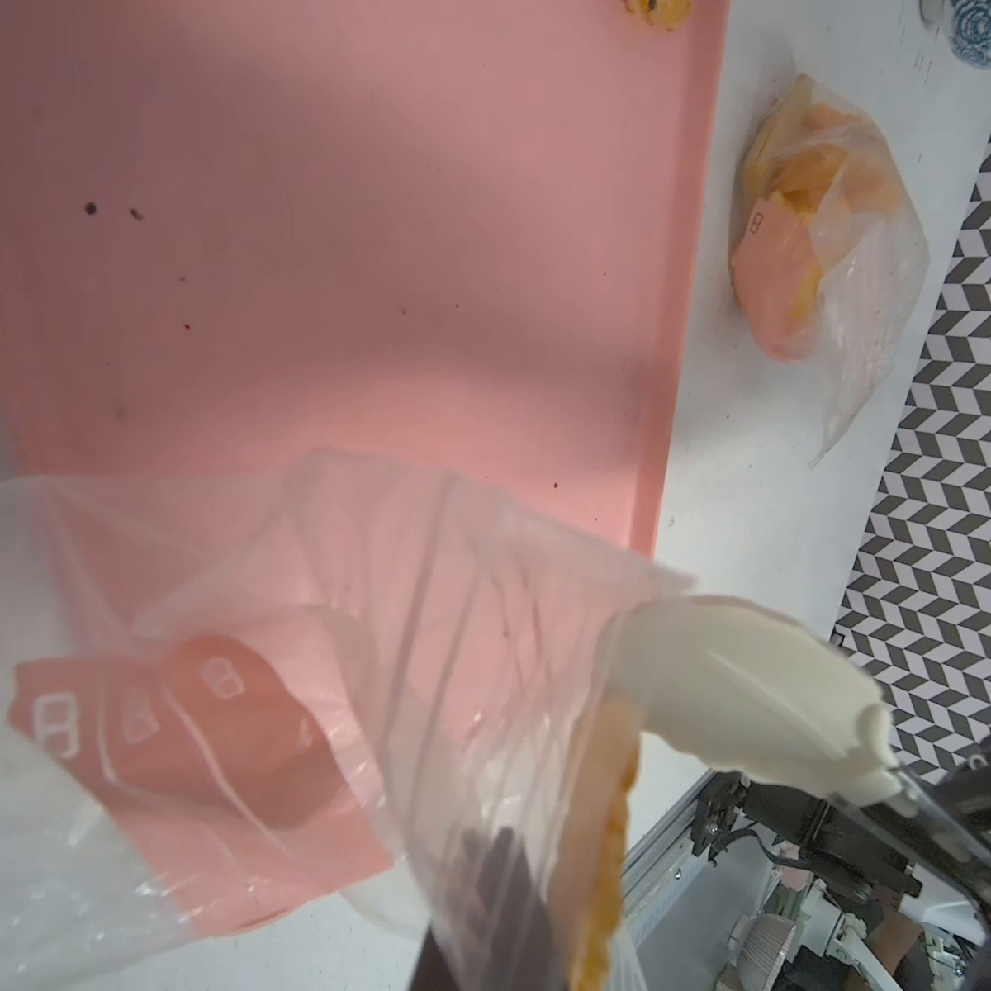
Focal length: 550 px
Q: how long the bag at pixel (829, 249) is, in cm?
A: Approximately 12.2 centimeters.
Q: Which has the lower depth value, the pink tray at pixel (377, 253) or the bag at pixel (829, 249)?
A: Pretty sure it's the pink tray.
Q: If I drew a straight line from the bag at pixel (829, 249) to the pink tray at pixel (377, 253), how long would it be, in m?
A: 0.190 meters
